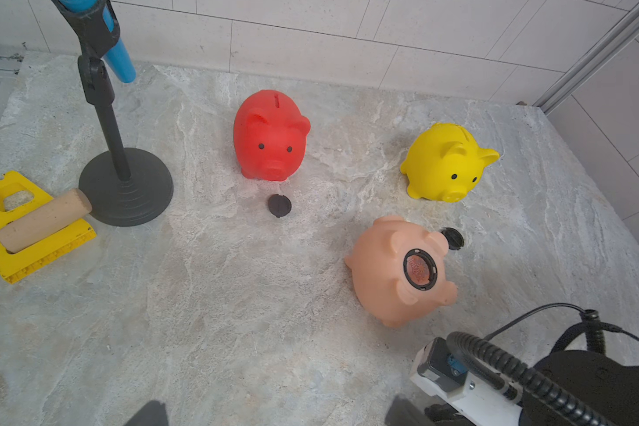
Operator: How far should the jaws open to grab the red pig at column 271, row 123?
Robot: Approx. 9.5 cm.
Operator: Does the yellow pig at column 446, row 162 surpass 6.6 cm in width? Return a boolean.
Robot: True
Operator: Find the distance between the black stand and the camera.
Robot: Approx. 36.7 cm.
